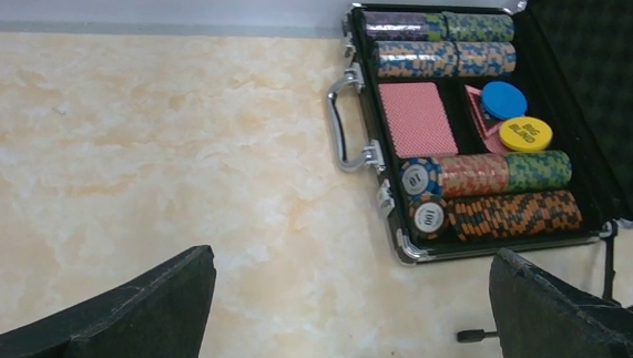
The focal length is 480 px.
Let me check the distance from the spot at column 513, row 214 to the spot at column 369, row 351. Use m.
0.174 m
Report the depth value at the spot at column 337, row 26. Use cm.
56.7 cm
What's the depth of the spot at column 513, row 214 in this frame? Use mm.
412 mm
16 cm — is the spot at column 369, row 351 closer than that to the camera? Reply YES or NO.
NO
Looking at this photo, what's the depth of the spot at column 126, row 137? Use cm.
45.3 cm
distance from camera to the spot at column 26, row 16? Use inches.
20.5 in
